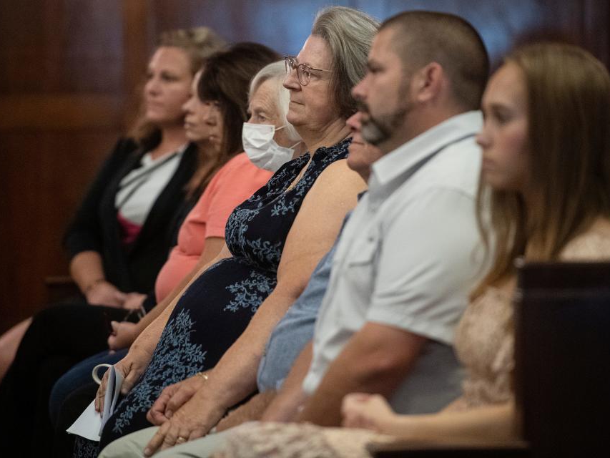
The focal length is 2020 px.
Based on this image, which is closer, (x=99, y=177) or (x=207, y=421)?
(x=207, y=421)

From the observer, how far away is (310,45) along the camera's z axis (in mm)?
5133

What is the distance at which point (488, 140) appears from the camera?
10.6 ft

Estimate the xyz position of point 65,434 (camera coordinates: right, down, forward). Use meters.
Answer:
(-0.67, 0.57, 5.66)

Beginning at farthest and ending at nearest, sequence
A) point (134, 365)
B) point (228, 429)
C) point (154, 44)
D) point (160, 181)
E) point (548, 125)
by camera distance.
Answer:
point (154, 44), point (160, 181), point (134, 365), point (228, 429), point (548, 125)

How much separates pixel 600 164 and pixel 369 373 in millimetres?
528

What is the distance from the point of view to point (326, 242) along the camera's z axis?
4.53 metres

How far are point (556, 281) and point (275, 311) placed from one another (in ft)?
5.90

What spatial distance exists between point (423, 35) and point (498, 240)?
0.56 meters

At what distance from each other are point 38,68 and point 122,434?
6.28 meters

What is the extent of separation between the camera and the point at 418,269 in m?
3.29

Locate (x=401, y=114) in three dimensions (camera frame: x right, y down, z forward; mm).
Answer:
(179, -211, 3749)

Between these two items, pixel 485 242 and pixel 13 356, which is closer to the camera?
pixel 485 242

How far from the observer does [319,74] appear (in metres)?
5.09

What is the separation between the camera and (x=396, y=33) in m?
3.75

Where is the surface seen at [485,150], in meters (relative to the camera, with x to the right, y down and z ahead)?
(0.29, -0.13, 3.24)

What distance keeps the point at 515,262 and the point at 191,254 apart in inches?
137

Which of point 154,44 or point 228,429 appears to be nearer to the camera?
point 228,429

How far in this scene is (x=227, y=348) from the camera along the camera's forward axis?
5027 mm

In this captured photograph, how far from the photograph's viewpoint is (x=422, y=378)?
3.45 metres

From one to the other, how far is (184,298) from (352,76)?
74 centimetres

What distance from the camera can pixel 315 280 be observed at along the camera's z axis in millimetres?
4266

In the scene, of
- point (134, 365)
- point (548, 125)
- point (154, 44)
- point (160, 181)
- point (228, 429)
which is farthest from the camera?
point (154, 44)
